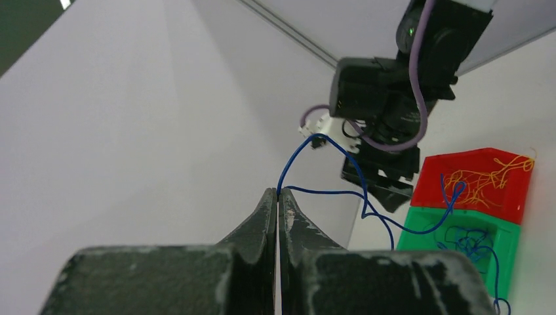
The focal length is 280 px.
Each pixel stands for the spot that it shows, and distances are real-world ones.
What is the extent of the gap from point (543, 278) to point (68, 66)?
3.269ft

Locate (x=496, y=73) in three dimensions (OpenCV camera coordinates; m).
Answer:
(0.507, -0.202, 0.663)

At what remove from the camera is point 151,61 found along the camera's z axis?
0.742 m

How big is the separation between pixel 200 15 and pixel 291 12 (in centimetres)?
27.8

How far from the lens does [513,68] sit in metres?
0.629

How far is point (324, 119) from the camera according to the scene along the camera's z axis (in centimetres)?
41.0

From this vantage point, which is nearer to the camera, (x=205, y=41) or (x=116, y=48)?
(x=116, y=48)

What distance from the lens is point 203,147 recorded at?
0.748 m

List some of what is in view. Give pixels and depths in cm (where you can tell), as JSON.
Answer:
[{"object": "green bin", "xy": [459, 239], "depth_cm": 53.6}, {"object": "thin blue cable", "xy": [321, 191]}]

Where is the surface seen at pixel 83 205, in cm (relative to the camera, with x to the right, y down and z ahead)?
(-43.4, 10.1, 61.1)

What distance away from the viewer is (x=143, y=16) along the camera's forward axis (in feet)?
2.485

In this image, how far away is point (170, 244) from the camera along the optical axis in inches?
26.17

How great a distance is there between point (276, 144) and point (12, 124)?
1.982ft

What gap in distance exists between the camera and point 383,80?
29.6cm

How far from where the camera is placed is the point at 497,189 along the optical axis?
0.491 meters

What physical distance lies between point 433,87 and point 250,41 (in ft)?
2.306

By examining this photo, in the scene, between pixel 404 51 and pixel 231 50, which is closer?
pixel 404 51

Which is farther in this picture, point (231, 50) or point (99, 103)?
point (231, 50)
